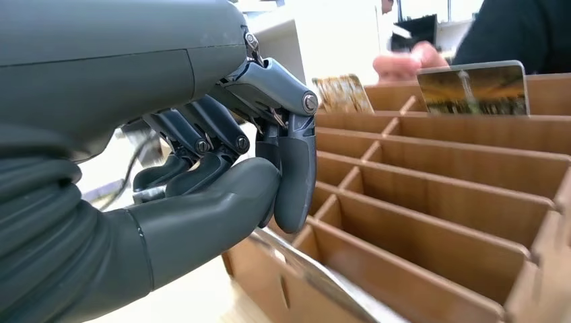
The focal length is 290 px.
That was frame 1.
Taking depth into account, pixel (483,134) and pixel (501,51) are 0.474 m apart.
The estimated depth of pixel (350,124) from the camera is 0.254 m.
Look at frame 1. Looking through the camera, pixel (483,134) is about 0.174 m away.
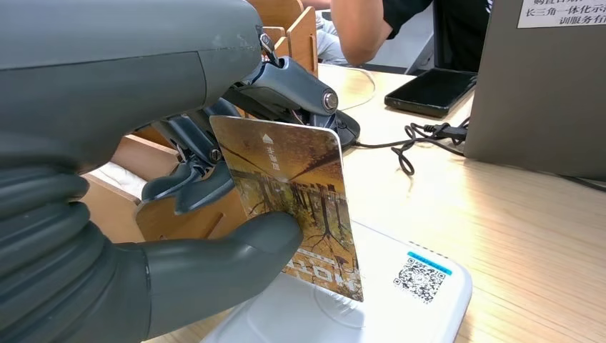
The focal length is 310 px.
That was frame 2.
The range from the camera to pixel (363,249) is 0.170 m.
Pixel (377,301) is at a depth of 0.145 m.
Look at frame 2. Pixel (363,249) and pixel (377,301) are 0.031 m apart.
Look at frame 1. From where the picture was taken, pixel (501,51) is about 0.519 m away.
